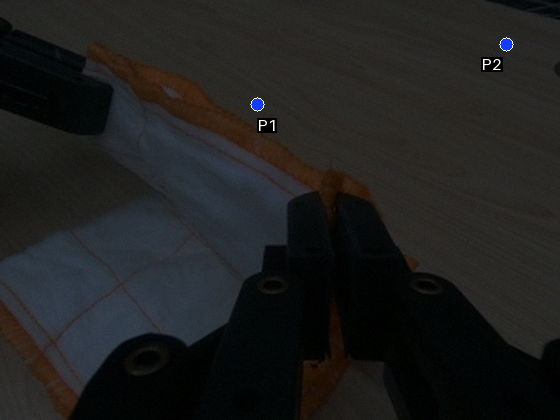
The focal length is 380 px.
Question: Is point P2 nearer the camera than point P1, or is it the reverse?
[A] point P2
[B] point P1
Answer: [B] point P1

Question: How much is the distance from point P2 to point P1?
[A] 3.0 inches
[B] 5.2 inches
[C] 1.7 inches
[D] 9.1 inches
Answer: [D] 9.1 inches

